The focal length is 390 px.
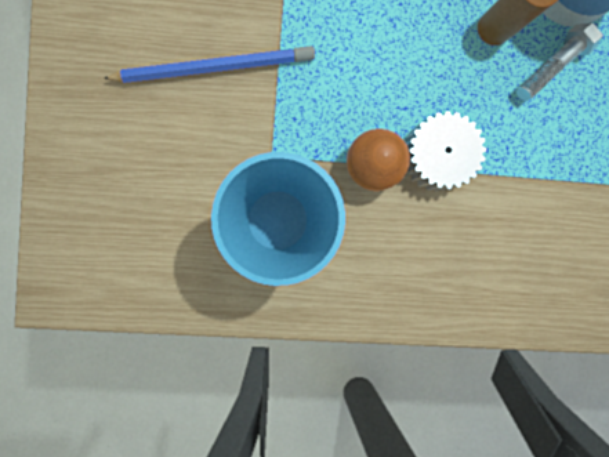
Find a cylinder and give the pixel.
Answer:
[521,4]

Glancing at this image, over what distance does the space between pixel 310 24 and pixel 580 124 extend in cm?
20.4

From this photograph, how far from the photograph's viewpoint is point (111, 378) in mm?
1058

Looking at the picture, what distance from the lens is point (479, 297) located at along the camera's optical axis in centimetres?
28.4

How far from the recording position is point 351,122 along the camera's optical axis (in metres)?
0.274

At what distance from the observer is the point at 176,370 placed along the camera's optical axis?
3.514 feet

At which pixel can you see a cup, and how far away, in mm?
(278, 218), 269 mm

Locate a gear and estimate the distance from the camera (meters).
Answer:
[445,152], 0.258 meters

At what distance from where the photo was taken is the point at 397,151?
0.238 metres

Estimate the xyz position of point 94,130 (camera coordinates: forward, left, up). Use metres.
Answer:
(0.263, 0.144, 0.067)

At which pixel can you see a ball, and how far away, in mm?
[377, 159], 236 mm

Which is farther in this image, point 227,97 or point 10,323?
point 10,323

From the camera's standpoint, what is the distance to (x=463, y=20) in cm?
27.9

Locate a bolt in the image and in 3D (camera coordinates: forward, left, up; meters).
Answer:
(575, 44), at (0.270, -0.181, 0.123)

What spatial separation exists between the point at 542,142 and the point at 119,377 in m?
1.130

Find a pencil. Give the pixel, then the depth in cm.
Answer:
(214, 65), 25.8 cm

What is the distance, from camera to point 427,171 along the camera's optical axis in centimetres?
25.7

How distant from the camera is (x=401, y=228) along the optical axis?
0.280 m

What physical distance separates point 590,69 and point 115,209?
0.348m

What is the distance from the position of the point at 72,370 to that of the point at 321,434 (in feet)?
2.313

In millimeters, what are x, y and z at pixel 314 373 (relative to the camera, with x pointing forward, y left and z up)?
(1099, -27, -404)
